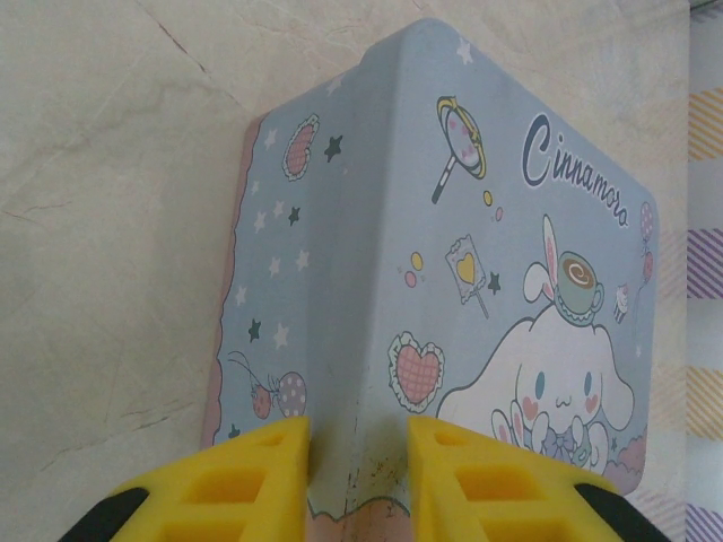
Between the tin located at (372,226) and the point at (494,462), the one that lies farther from the camera is the tin located at (372,226).
Between the point at (306,447) and the point at (697,163), the one closer to the camera is the point at (306,447).
Between the point at (160,357) and the point at (627,412), the one closer to the camera is the point at (160,357).
The estimated depth of the point at (240,440) from the camera is 0.078 m.
The camera is separated from the point at (54,268) by 0.114 m.
The segment joining the point at (160,357) and the point at (306,447) has a length of 0.072 m.
